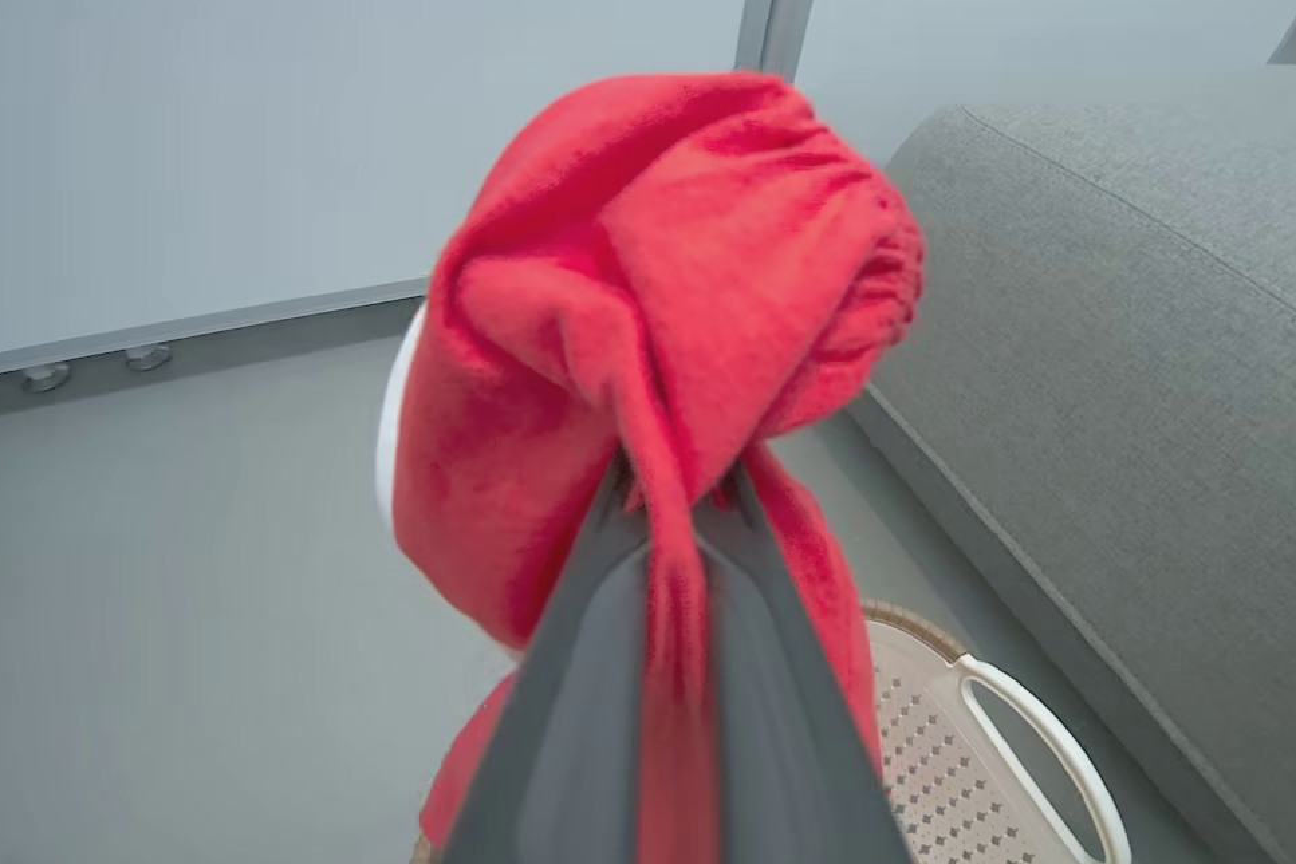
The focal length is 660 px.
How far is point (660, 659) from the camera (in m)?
0.073
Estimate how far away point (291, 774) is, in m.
0.409
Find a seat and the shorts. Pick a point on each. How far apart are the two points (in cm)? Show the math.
Seat: at (1206, 403), depth ≈ 32.5 cm
Shorts: at (656, 334), depth ≈ 8.4 cm
Gap across the image ≈ 27.7 cm
Depth gap = 32.5 - 8.4 = 24.1 cm
Straight-line distance = √(gap across the image² + depth gap²) = √(27.7² + 24.1²) = 36.7 cm
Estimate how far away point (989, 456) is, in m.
0.445
